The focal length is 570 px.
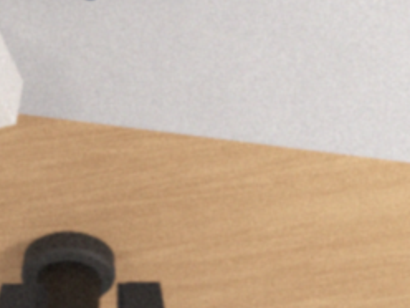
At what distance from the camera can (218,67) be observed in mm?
412

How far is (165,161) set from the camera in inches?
18.52

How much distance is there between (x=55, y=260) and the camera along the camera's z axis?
50.4 centimetres

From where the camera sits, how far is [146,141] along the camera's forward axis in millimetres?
453

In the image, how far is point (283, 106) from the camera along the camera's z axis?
1.459 ft

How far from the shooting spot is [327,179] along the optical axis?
51.0 cm

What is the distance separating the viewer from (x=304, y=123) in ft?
1.505

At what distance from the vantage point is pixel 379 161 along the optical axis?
1.647 ft
